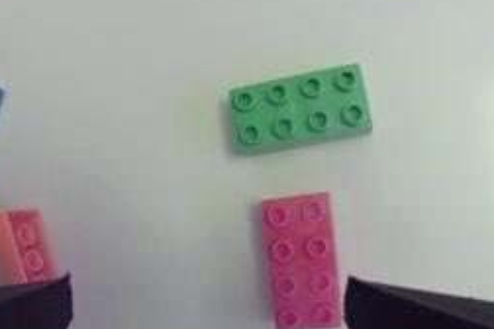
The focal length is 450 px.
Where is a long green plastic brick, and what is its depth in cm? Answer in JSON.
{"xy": [306, 108], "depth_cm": 19.8}
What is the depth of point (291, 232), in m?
0.198
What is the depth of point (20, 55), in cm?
27.4
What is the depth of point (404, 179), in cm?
20.1
